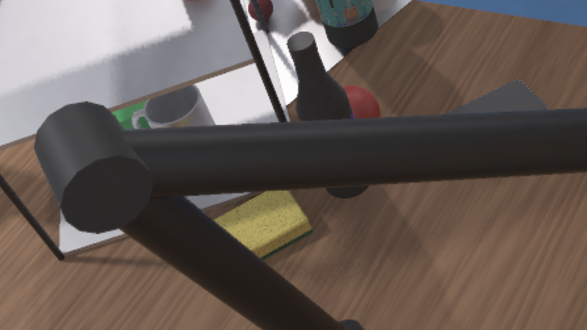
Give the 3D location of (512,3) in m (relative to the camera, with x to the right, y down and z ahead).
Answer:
(0.602, -0.446, 2.327)

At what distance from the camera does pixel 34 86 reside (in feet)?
3.216

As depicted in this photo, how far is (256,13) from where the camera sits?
1.241 meters

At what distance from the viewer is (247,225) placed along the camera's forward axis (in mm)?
997

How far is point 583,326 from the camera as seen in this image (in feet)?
2.747

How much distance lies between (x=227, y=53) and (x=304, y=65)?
0.096 metres

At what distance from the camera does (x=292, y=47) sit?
2.847ft

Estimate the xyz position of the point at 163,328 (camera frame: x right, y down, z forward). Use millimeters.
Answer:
(-152, 190, 964)

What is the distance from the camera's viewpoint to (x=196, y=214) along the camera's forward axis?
534 mm

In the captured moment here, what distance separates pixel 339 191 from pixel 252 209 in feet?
0.352

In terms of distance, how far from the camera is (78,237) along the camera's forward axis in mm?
1083

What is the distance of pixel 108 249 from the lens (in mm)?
1068

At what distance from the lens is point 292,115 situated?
1140mm

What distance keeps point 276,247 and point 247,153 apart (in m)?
0.514

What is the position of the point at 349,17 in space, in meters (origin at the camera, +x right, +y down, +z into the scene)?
(0.078, -0.205, 1.156)
